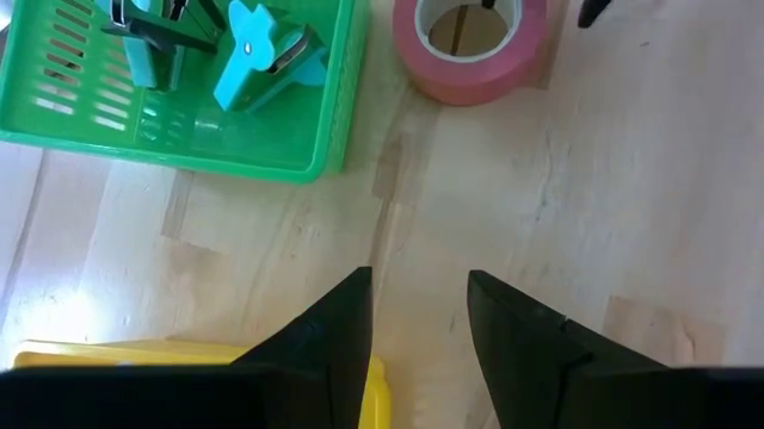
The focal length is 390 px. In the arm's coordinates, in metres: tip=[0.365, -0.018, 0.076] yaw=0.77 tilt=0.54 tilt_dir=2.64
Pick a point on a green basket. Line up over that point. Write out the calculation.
Green basket: pixel (75, 107)
Going straight down, the gripper lands at: (434, 284)
Error right in the picture ≈ -0.169 m
Error up in the picture ≈ 0.084 m
Picture right, in the arm's axes = (cos(yaw), sin(yaw)) = (cos(0.77), sin(0.77)) = (0.718, 0.696)
Picture up, in the arm's axes = (-sin(yaw), cos(yaw)) = (-0.696, 0.718)
Move = error right × picture right + error up × picture up = -0.169 × (0.718, 0.696) + 0.084 × (-0.696, 0.718) = (-0.180, -0.057) m
Target = tip + move = (0.365, -0.018) + (-0.180, -0.057) = (0.185, -0.075) m
Distance to move = √((-0.180)² + (-0.057)²) = 0.189 m
Lined up to begin with (within 0.02 m)? 0.189 ≥ 0.02, so no
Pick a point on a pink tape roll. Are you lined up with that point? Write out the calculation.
Pink tape roll: pixel (466, 81)
Going straight down, the gripper lands at: (434, 284)
Error right in the picture ≈ 0.016 m
Error up in the picture ≈ 0.080 m
Picture right, in the arm's axes = (cos(yaw), sin(yaw)) = (cos(0.77), sin(0.77)) = (0.718, 0.696)
Picture up, in the arm's axes = (-sin(yaw), cos(yaw)) = (-0.696, 0.718)
Move = error right × picture right + error up × picture up = 0.016 × (0.718, 0.696) + 0.080 × (-0.696, 0.718) = (-0.044, 0.069) m
Target = tip + move = (0.365, -0.018) + (-0.044, 0.069) = (0.321, 0.051) m
Distance to move = √((-0.044)² + 0.069²) = 0.082 m
Lined up (within 0.02 m)? 0.082 ≥ 0.02, so no
